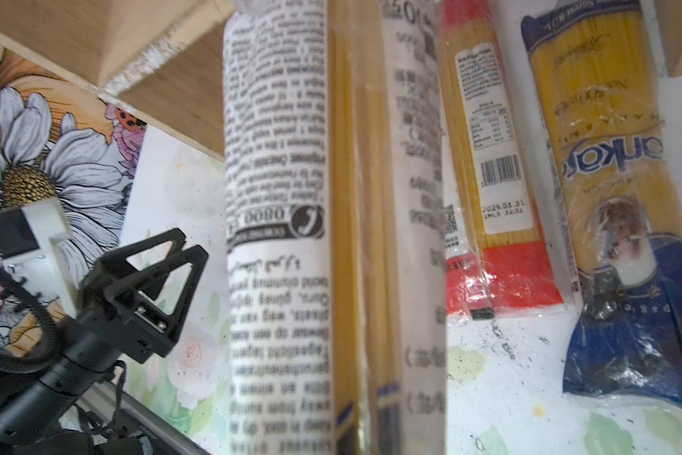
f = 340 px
[request] Whats the length of the white label at (507, 215)
(1) 6.8 cm (2) 4.4 cm (3) 10.4 cm (4) 16.0 cm
[reply] 4
[request] Estimate the distance from the camera to the white label at (507, 215).
(1) 12.5 cm (2) 26.2 cm (3) 18.1 cm
[reply] 2
